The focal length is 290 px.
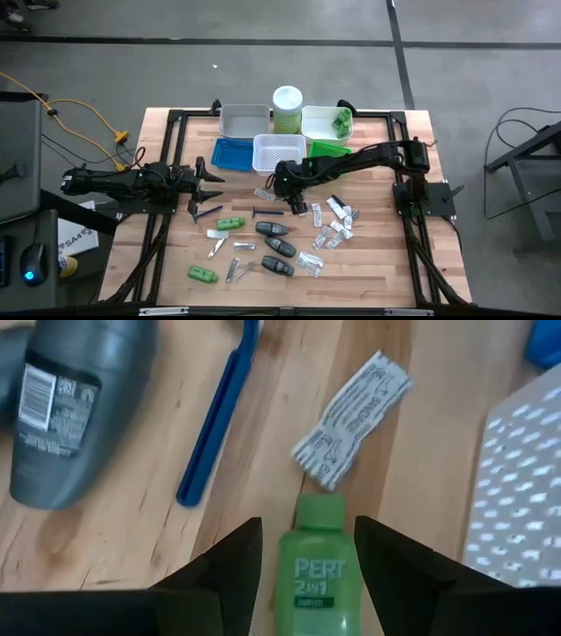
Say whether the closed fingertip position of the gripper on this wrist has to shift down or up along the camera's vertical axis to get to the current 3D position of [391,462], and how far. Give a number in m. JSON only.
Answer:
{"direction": "up", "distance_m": 0.027}

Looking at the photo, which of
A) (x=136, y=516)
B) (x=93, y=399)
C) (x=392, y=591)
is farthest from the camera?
(x=136, y=516)

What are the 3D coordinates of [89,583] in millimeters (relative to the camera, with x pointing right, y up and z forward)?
(-94, -50, 134)

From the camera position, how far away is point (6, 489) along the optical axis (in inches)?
5.42

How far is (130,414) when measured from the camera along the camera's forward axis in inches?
5.46

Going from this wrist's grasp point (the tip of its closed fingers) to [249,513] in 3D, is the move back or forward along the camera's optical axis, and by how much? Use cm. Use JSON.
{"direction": "forward", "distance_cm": 3.5}

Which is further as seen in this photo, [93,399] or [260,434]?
[260,434]

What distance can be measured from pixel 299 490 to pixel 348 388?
62 mm

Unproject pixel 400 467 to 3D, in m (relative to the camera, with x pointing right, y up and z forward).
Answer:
(0.061, 0.005, 0.154)

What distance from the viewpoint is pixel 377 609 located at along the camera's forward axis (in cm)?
8.7

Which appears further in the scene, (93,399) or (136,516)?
(136,516)

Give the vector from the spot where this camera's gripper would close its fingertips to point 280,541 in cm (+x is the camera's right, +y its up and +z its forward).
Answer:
(-1.3, -1.1, 2.5)

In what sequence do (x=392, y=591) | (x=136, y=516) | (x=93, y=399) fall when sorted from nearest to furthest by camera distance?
(x=392, y=591)
(x=93, y=399)
(x=136, y=516)

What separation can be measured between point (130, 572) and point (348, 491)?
11.5cm

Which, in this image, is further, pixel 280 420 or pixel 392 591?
pixel 280 420

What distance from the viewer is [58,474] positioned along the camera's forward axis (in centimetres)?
12.3

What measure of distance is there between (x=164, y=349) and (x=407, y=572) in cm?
15.9

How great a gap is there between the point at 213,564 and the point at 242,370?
11.5cm

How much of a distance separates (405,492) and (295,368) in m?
0.091

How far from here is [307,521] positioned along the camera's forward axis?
134mm

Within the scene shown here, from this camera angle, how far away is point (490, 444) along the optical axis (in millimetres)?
155

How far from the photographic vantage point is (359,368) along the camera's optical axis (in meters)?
0.161

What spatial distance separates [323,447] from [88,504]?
0.394 ft

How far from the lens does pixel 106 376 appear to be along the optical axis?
120 millimetres

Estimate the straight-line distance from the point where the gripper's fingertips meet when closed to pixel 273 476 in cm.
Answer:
4.7

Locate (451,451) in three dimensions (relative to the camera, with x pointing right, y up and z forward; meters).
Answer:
(0.091, 0.015, 0.157)

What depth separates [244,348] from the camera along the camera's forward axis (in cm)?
15.3
